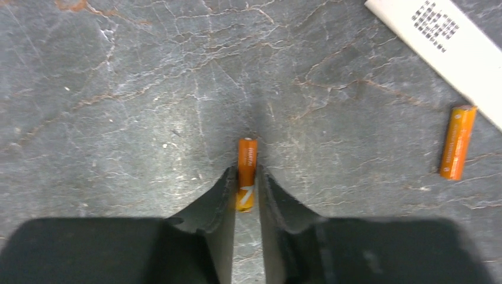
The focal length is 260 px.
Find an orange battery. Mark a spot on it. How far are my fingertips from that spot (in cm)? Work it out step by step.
Where the fingertips would meet: at (247, 172), depth ≈ 14.9 cm
Orange battery: at (462, 118), depth ≈ 14.1 cm
Forward = object depth - fingertip depth = 14.1 - 14.9 = -0.8 cm
Right of the fingertips ≈ 12.0 cm
Down from the fingertips ≈ -3.1 cm
Total distance = √(forward² + right² + down²) = √((-0.8)² + 12.0² + (-3.1)²) = 12.4 cm
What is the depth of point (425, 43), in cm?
13.7
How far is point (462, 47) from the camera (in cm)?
13.8
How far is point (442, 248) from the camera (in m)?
0.03
